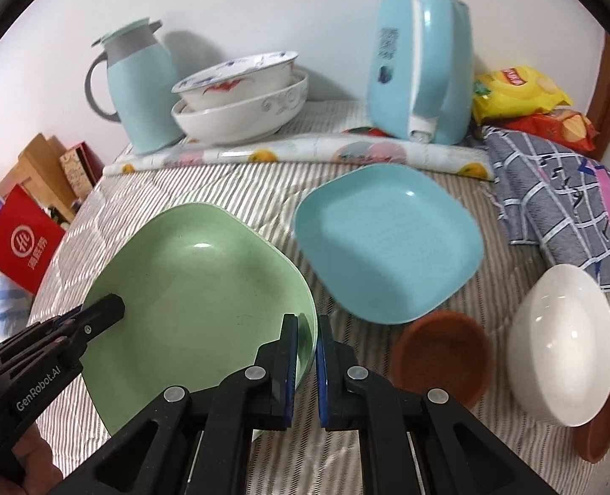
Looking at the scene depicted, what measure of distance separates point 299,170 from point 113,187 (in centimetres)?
32.3

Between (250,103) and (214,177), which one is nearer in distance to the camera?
(250,103)

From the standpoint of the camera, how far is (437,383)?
0.135 meters

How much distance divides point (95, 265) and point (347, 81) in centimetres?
46.8

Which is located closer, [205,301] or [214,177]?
[205,301]

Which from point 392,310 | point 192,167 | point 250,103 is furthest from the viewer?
point 192,167

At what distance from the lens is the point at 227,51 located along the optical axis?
33.7 centimetres

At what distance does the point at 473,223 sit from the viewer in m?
0.184

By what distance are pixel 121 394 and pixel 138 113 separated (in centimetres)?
39.4

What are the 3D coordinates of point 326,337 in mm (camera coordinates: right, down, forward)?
(8, 35, 97)

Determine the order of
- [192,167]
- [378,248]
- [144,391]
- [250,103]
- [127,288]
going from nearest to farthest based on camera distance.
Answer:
1. [144,391]
2. [127,288]
3. [378,248]
4. [250,103]
5. [192,167]

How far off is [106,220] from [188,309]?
0.279 meters

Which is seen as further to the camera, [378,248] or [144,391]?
[378,248]

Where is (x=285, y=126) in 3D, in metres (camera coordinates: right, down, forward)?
(-0.028, -0.178, 0.351)

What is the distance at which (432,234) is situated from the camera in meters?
0.210

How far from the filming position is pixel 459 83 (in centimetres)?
21.2

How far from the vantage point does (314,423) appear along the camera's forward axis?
0.146 metres

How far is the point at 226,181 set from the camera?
0.972ft

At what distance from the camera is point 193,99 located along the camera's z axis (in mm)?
258

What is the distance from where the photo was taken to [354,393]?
0.070 m

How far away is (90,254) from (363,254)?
13.70 inches

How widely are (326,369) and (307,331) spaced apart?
3.3cm

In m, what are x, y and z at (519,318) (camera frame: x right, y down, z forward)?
(0.144, 0.046, 0.125)
